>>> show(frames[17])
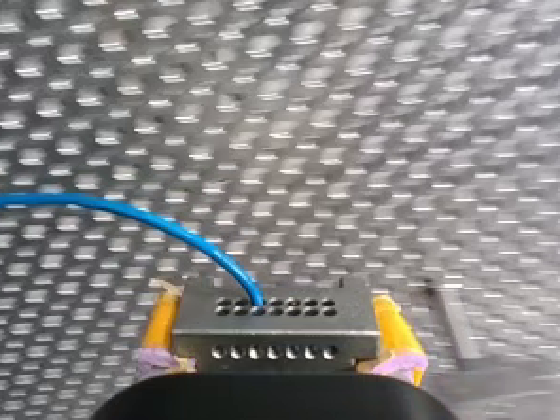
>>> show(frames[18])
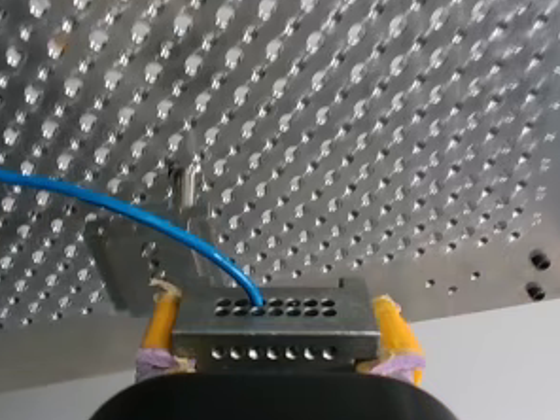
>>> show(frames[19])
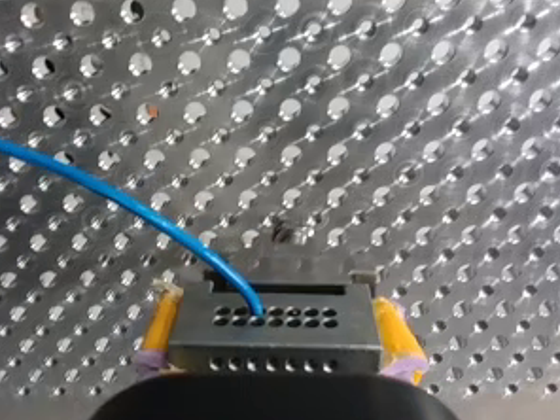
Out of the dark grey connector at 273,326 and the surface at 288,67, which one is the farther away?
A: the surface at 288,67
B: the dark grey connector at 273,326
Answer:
A
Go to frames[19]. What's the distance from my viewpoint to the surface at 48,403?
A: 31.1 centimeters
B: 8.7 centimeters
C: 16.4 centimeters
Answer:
A
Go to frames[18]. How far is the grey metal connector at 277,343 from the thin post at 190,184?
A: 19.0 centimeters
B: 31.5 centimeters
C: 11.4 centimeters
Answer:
A
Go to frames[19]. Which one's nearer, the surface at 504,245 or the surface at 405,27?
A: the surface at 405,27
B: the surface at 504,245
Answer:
A
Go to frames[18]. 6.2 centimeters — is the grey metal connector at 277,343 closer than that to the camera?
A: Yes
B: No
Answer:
B
